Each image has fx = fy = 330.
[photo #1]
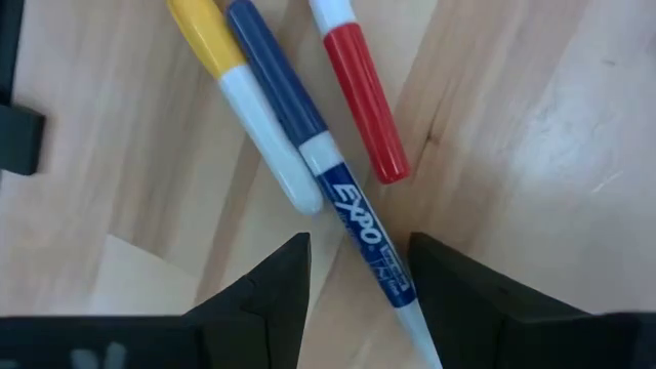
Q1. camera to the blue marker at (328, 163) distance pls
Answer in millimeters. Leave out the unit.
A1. 97

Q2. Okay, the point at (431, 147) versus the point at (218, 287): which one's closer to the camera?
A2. point at (431, 147)

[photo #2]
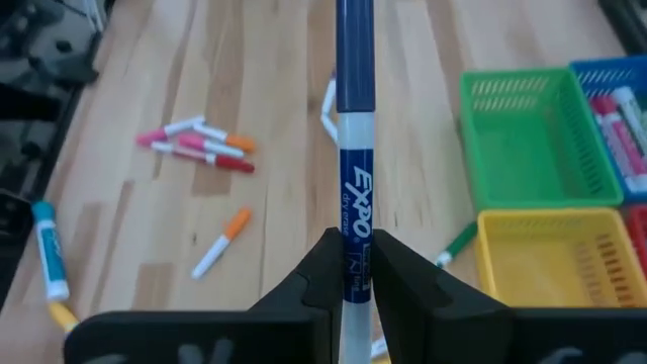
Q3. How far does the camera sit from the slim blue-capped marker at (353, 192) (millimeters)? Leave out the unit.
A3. 92

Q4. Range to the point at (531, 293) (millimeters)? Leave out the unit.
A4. 297

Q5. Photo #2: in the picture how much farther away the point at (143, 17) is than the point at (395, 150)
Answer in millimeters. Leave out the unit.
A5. 139

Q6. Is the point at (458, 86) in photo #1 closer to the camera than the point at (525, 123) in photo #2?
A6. yes

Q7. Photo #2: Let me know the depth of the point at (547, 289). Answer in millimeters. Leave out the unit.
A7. 297

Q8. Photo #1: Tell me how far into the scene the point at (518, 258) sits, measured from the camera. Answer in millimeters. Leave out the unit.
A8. 100

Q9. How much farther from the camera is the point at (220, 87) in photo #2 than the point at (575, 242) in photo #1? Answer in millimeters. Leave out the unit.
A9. 341

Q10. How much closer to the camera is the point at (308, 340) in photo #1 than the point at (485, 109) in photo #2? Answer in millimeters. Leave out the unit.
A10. 254

